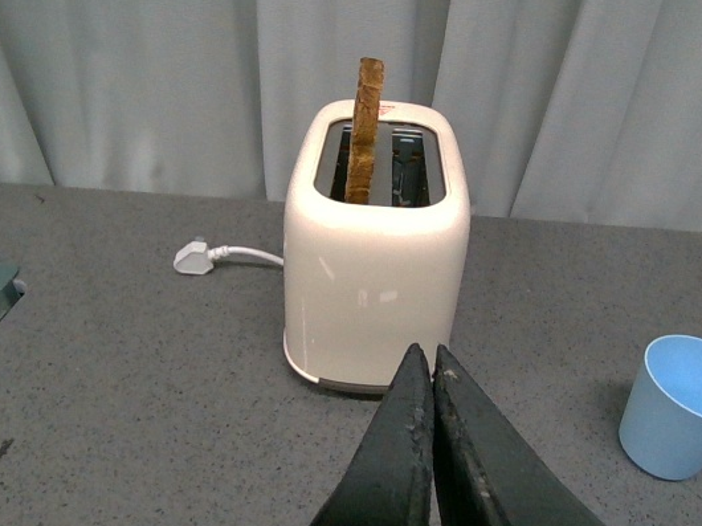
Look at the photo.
Q: When you look at this photo, can you tell me which of the two, the surface at (363, 110) or the surface at (505, 133), is positioned farther away from the camera that took it?
A: the surface at (505, 133)
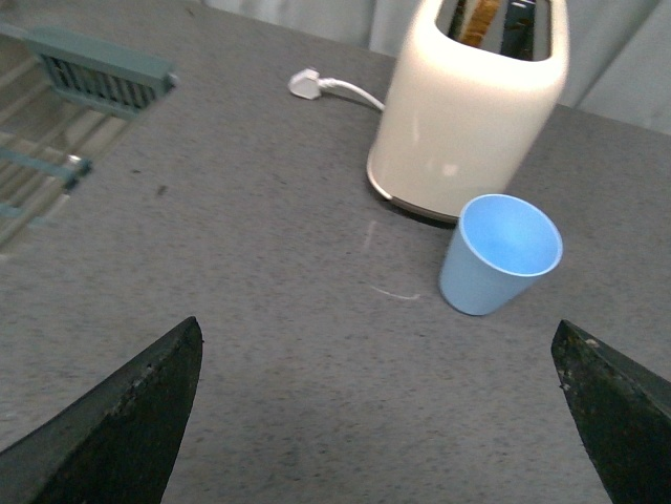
Q: When you look at this photo, can you tell me which of the two, the surface at (561, 336) or the surface at (156, 258), is positioned farther away from the camera that took it?
A: the surface at (156, 258)
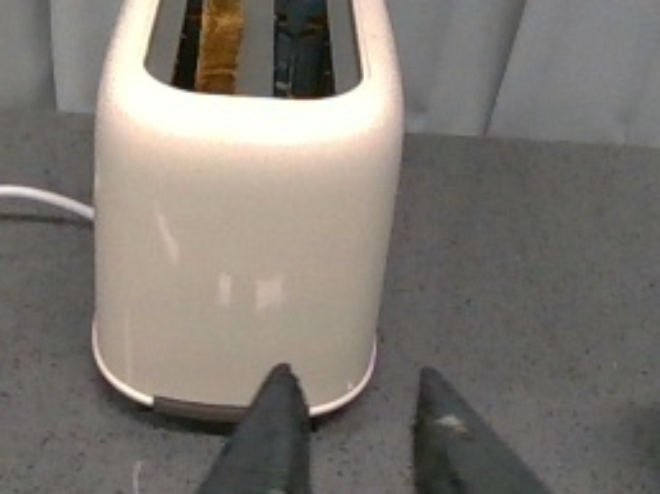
Q: When you look at this photo, can you tell me which of the two, the surface at (651, 316) or the surface at (180, 372), is positioned farther away from the camera that took it?
A: the surface at (651, 316)
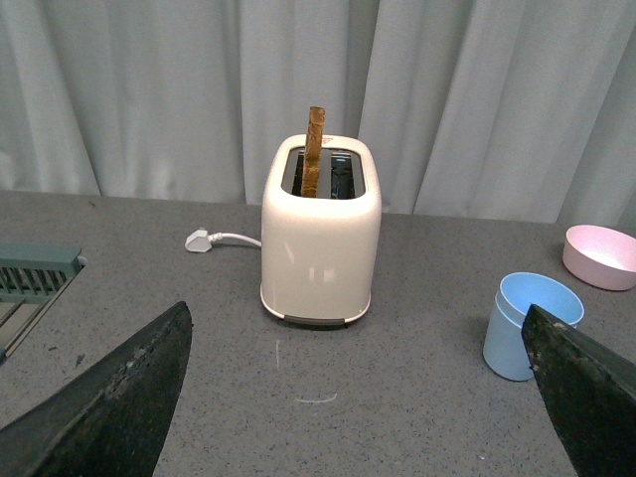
Q: When you look at this photo, can you tell me which of the two, the surface at (59, 87) or the surface at (307, 395), is positioned farther away from the camera that took it?
A: the surface at (59, 87)
